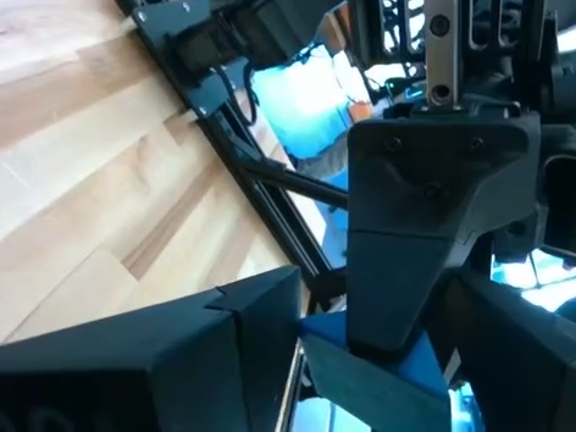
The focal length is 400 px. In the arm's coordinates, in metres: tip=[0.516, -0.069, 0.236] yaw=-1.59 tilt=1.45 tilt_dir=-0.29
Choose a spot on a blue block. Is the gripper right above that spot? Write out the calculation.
Blue block: pixel (370, 377)
Spot straight below the gripper: (374, 285)
Gap right in the picture ≈ 0.000 m
Gap up in the picture ≈ -0.027 m
Picture right, in the arm's axes = (cos(yaw), sin(yaw)) = (cos(-1.59), sin(-1.59)) = (-0.019, -1.000)
Picture up, in the arm's axes = (-sin(yaw), cos(yaw)) = (1.000, -0.019)
Move = gap right · picture right + gap up · picture up = 0.000 · (-0.019, -1.000) + (-0.027) · (1.000, -0.019) = (-0.027, 0.001) m
New position = tip + move = (0.516, -0.069) + (-0.027, 0.001) = (0.489, -0.068) m
Distance to move = √((-0.027)² + 0.001²) = 0.027 m
Lined up (within 0.02 m)? 0.027 ≥ 0.02, so no
